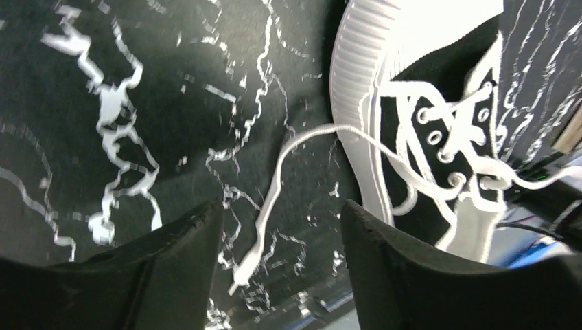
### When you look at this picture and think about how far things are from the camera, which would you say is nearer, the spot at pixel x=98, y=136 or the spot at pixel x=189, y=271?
spot at pixel x=189, y=271

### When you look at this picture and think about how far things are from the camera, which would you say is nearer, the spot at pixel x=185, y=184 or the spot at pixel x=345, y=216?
spot at pixel x=345, y=216

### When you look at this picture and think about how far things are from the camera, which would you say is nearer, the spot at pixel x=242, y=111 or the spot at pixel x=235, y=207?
spot at pixel x=242, y=111

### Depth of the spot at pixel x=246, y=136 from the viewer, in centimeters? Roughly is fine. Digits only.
17

